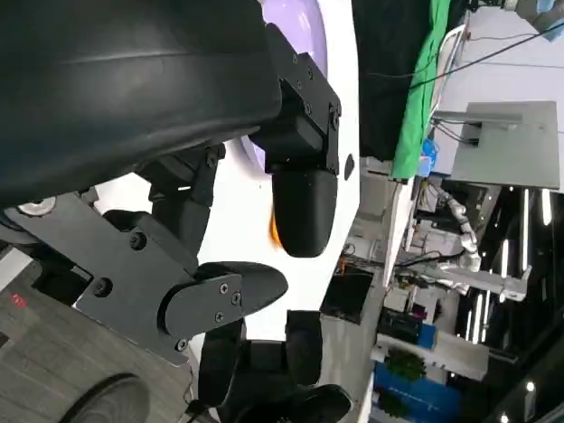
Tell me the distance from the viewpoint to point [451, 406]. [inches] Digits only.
176
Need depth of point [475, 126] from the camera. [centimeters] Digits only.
147
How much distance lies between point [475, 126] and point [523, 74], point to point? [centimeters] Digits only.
76
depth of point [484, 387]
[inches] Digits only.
175
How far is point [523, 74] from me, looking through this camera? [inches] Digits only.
75
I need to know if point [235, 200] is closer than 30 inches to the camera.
yes
